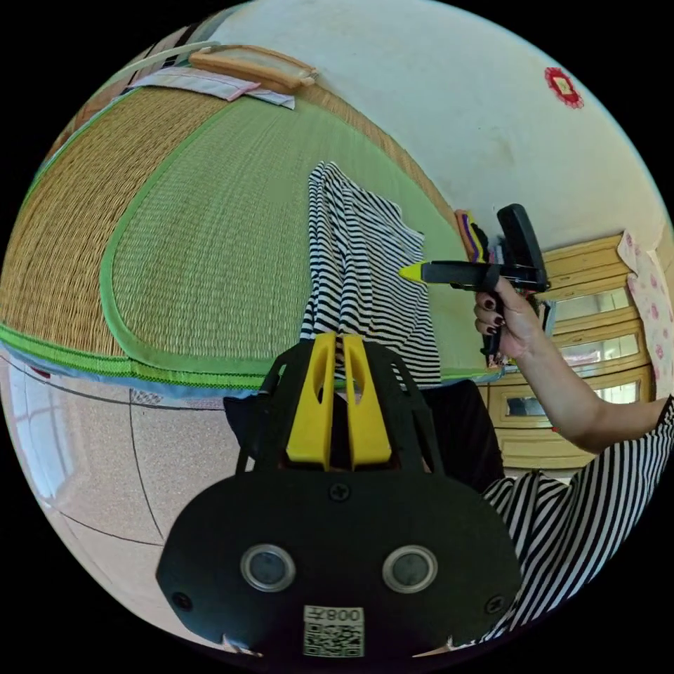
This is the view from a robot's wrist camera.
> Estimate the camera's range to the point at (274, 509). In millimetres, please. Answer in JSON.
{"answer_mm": 42}
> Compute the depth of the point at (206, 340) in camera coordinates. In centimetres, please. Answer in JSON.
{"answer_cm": 20.4}
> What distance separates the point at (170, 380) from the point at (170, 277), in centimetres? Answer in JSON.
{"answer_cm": 12.3}
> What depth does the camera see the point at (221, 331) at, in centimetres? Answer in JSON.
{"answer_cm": 21.6}
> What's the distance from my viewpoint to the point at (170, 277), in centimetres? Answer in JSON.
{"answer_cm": 17.9}
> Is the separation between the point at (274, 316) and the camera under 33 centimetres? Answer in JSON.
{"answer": true}
